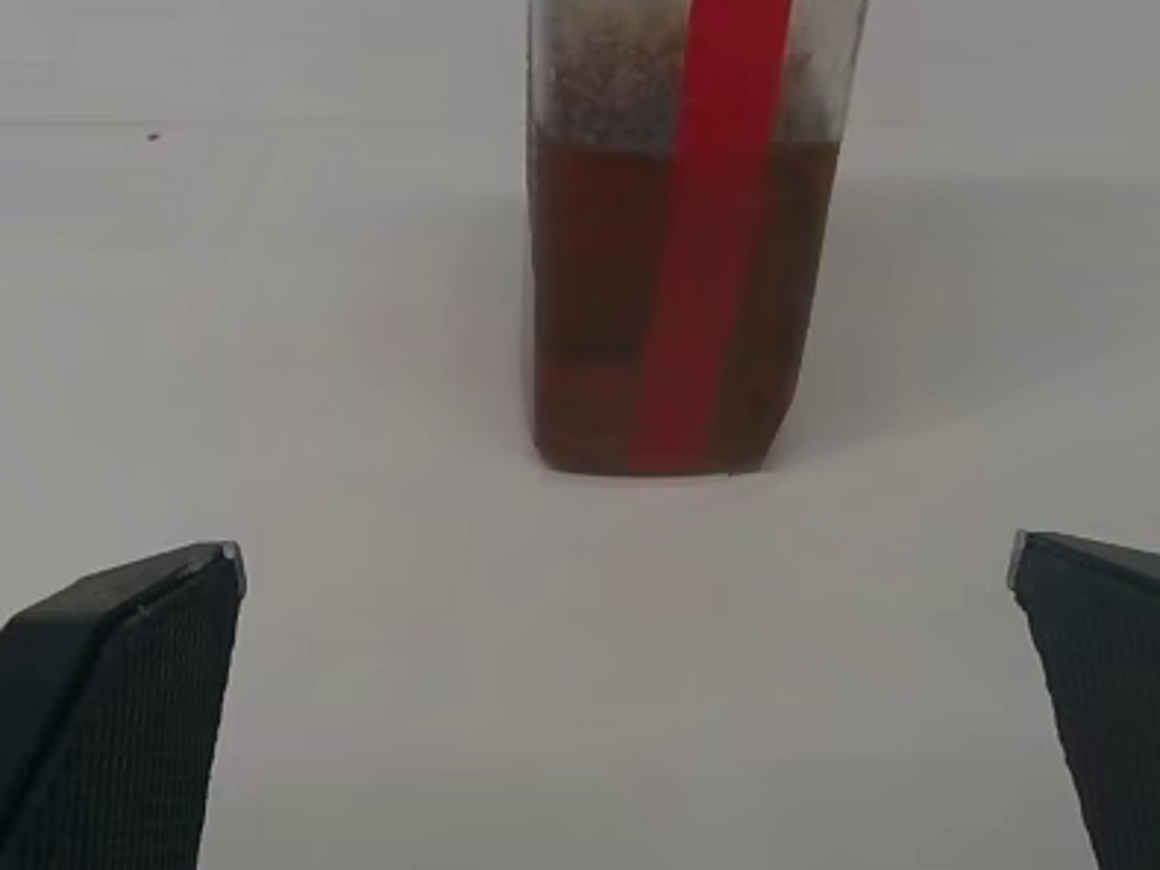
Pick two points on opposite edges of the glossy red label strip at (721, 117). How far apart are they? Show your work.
True size: about 1.3 cm
Opposite edges: (680, 113), (774, 124)
Size in pixels = sqrt((774 - 680)^2 + (124 - 113)^2) = 95 px
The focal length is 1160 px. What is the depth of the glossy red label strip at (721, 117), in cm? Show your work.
Depth = focal length * true size / size in pixels = 1160 * 1.3 / 95 = 15.9 cm
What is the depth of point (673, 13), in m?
0.146
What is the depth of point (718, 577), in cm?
16.9
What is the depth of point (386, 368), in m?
0.202
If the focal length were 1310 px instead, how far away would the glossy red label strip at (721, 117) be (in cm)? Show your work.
Depth = focal length * true size / size in pixels = 1310 * 1.3 / 95 = 17.9 cm
